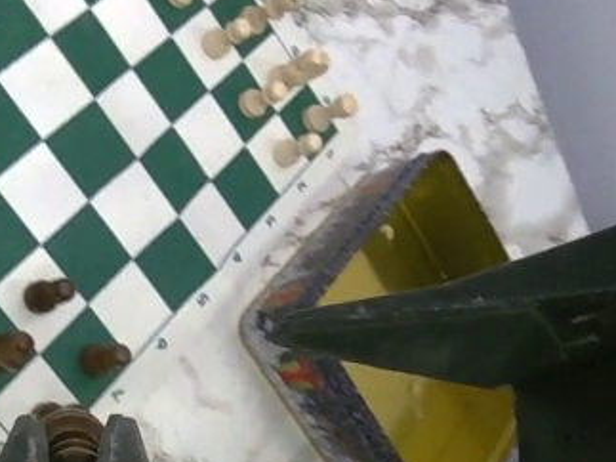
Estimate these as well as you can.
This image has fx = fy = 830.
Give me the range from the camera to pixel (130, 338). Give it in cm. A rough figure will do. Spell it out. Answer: Forty centimetres.
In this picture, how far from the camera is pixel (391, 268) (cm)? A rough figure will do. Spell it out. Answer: Fifty-six centimetres.
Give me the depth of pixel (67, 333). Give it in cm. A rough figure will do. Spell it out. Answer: Thirty-eight centimetres.
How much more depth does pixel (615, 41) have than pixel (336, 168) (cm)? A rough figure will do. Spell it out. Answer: Twenty centimetres.
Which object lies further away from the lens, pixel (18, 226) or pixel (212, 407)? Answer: Pixel (212, 407).
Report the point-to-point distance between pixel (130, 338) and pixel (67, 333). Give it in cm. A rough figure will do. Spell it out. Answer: Four centimetres.
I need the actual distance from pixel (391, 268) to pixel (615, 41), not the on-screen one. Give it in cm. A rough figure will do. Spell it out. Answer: Thirty-one centimetres.
